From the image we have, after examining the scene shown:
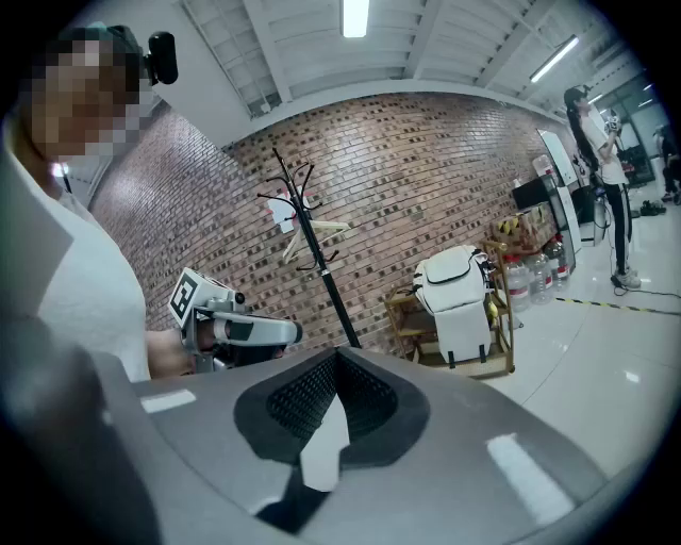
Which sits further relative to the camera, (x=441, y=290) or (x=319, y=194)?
(x=319, y=194)

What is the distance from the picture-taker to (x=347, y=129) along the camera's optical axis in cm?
115.7

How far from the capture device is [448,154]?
1.164 meters

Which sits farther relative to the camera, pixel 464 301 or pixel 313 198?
pixel 313 198

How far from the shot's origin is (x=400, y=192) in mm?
1170

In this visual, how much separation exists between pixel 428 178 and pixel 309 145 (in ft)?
3.475

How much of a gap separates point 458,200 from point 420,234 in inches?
20.84

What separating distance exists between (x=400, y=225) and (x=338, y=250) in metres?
0.520

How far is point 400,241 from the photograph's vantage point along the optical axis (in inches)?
46.35

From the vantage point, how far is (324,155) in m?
1.163

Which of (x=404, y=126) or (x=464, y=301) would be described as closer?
(x=464, y=301)

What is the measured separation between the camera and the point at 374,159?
1.164 m

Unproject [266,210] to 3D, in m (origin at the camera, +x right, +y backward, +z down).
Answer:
(-0.589, -1.182, -0.482)

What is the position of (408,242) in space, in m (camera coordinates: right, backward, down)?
(0.526, -1.178, -0.217)

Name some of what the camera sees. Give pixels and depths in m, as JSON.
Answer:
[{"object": "backpack", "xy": [455, 287], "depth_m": 0.665}]

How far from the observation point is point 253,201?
3.872 feet

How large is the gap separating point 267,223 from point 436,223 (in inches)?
53.82

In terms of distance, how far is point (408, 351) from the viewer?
46.50 inches
